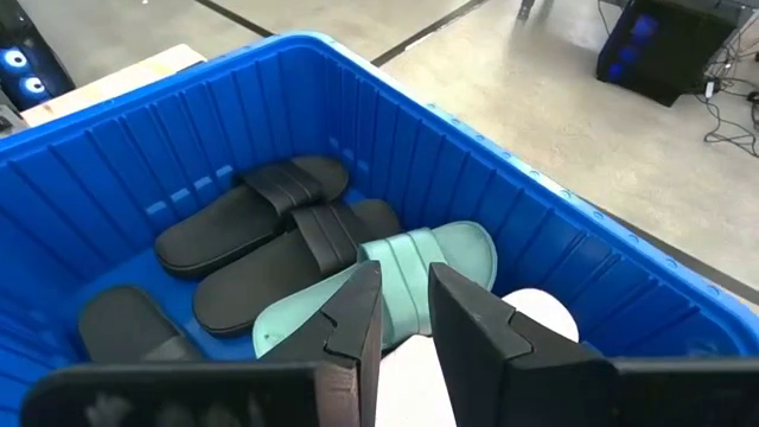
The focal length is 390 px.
Which horizontal direction in the frame leads the black slide near <235, 224> to the green slide near <457, 244>?
=> right
Should the dark slide near <127, 332> go left or right if it is to be horizontally centred in this photo?
=> right
Relative to where the black slide near <235, 224> is in the frame, is the dark slide near <127, 332> up or down?
=> down
Answer down or up: on screen, which way is the green slide near <457, 244> from the dark slide near <127, 332>?
=> up
